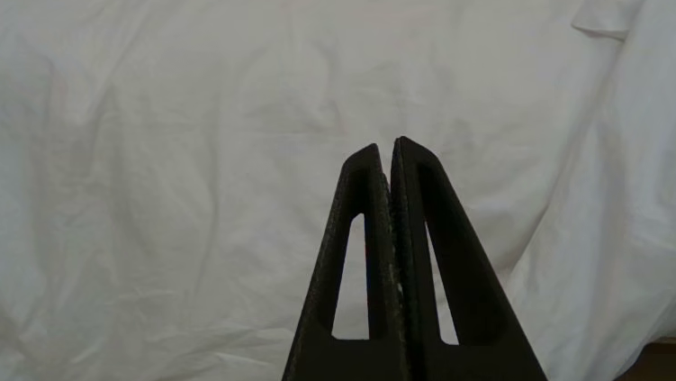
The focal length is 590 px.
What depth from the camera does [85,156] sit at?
48.3 cm

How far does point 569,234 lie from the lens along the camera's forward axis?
0.409m

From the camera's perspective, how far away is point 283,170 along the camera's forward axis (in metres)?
0.465

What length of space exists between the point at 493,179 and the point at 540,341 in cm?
12.3

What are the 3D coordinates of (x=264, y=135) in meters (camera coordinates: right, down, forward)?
(-0.059, -0.045, 0.470)

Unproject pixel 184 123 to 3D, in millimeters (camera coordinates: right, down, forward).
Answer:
(-125, -55, 474)

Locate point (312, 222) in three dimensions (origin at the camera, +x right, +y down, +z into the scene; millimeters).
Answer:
(-19, 24, 459)

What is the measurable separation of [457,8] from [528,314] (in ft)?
0.874

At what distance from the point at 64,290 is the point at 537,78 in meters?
0.436

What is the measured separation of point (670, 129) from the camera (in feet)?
1.293

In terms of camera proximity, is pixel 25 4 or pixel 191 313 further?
pixel 25 4

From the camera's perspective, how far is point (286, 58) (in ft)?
1.594

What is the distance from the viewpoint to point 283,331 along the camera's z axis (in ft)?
1.506

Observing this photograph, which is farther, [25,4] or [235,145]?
[25,4]

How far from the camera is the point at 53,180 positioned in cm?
49.2

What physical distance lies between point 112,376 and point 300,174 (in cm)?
26.1

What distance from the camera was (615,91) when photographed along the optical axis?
0.412 metres

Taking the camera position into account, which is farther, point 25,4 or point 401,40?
point 25,4

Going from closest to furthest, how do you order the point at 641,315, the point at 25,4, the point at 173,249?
1. the point at 641,315
2. the point at 173,249
3. the point at 25,4

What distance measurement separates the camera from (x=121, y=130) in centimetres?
47.7

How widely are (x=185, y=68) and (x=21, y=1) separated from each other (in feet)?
0.623

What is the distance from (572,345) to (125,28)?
0.447 meters

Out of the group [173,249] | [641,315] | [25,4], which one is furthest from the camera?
[25,4]
